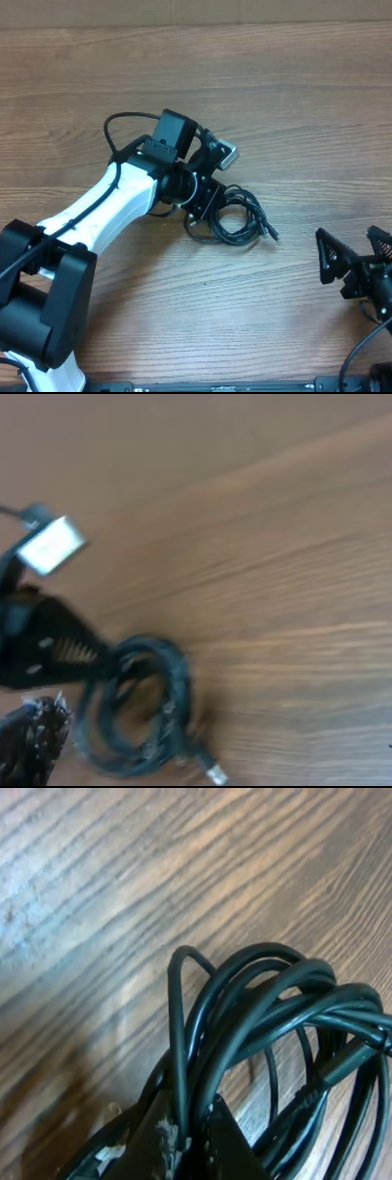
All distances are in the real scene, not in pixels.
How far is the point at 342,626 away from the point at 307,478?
0.262 meters

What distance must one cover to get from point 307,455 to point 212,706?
39.6 cm

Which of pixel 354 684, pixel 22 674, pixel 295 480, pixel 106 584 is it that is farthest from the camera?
pixel 106 584

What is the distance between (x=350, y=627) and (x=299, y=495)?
0.230 m

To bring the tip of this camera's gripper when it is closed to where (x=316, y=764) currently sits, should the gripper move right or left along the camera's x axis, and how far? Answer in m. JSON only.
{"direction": "right", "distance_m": 0.068}

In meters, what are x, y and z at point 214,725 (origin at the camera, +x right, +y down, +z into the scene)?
(0.016, 0.112, 0.294)

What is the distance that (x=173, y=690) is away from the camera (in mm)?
263

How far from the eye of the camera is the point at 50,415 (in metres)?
0.654

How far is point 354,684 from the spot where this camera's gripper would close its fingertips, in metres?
0.192

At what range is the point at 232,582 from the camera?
1.322ft

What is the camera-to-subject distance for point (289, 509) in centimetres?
44.0

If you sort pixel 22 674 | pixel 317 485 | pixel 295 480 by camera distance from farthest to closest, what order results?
pixel 295 480 > pixel 317 485 > pixel 22 674

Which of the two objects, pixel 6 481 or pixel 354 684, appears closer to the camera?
pixel 354 684

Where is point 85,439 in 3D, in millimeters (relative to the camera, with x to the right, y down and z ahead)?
(-198, -274, 671)

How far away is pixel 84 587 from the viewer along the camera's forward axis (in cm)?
58.3

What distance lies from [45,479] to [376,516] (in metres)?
0.663

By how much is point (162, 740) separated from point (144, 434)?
53.2 centimetres

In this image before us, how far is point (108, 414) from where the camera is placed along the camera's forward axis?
622 millimetres

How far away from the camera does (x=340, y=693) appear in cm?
25.3

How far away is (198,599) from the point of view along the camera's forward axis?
0.415 m

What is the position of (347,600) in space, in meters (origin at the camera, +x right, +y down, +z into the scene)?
(0.137, 0.009, 0.303)

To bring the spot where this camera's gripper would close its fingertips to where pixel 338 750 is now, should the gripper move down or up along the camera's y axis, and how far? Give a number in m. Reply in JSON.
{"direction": "down", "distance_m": 0.075}

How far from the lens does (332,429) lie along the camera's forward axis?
0.525 m

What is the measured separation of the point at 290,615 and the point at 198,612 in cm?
11.3

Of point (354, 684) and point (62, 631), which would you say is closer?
point (354, 684)

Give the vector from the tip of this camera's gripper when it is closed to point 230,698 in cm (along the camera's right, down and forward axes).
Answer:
(1.7, 5.8, 20.8)
